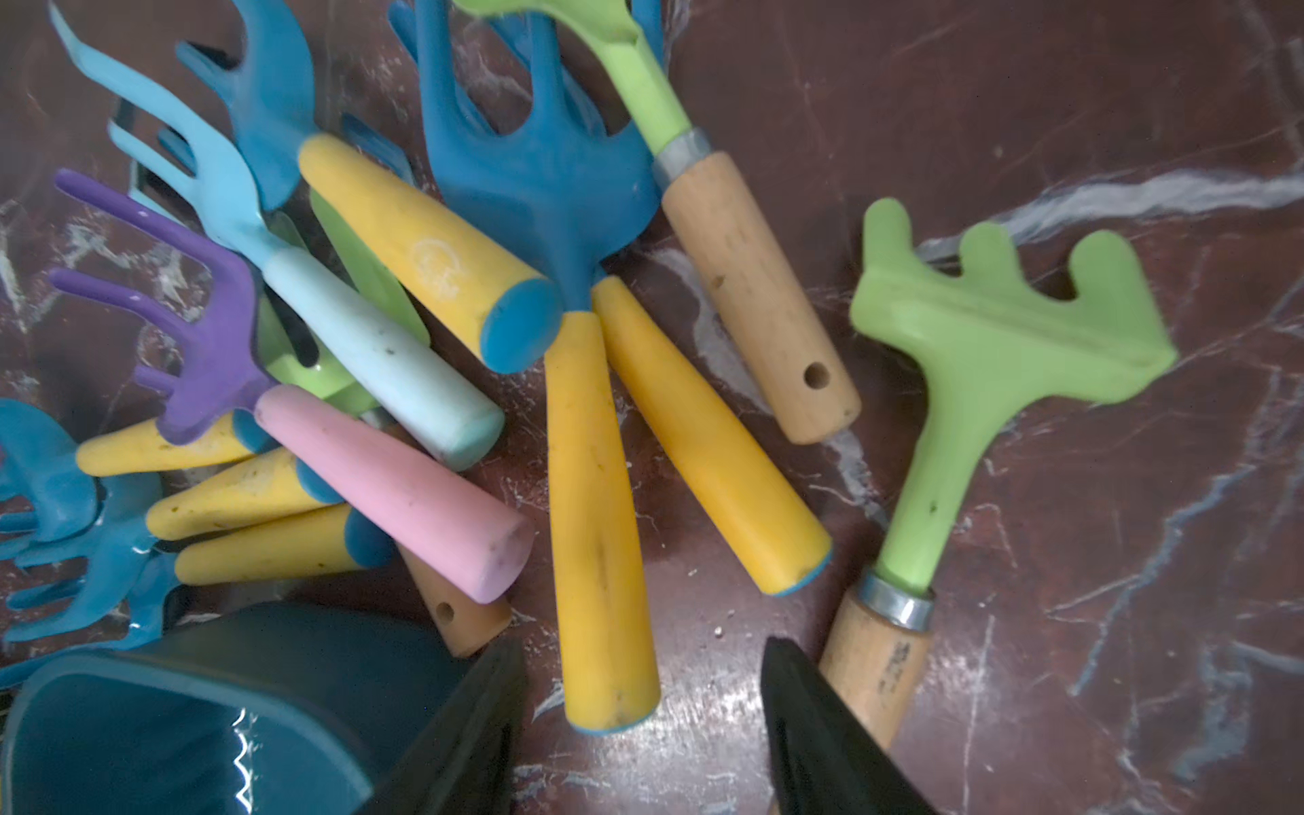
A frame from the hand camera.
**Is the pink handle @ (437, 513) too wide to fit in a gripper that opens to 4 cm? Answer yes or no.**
no

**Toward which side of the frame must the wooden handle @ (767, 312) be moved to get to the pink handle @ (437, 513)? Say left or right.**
left

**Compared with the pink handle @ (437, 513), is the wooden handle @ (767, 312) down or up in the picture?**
up

